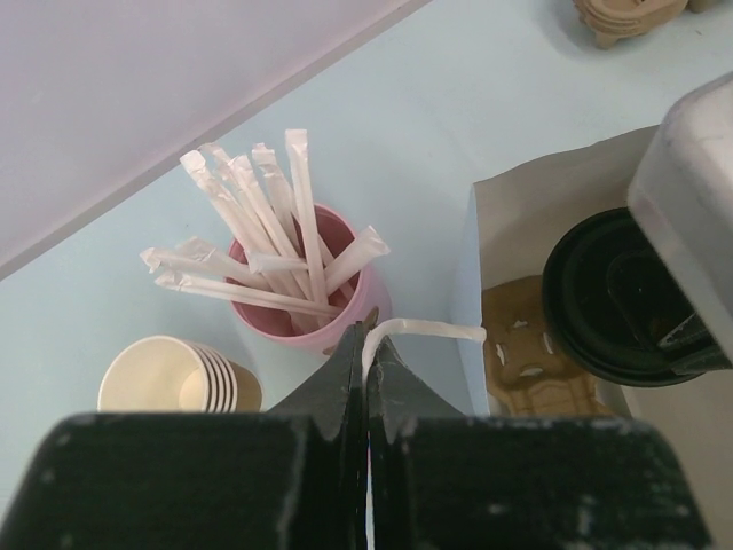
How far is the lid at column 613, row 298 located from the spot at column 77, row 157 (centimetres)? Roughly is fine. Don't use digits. Fifty-six centimetres.
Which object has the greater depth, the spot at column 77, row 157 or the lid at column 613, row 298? The spot at column 77, row 157.
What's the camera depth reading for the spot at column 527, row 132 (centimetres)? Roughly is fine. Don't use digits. Forty-nine centimetres.
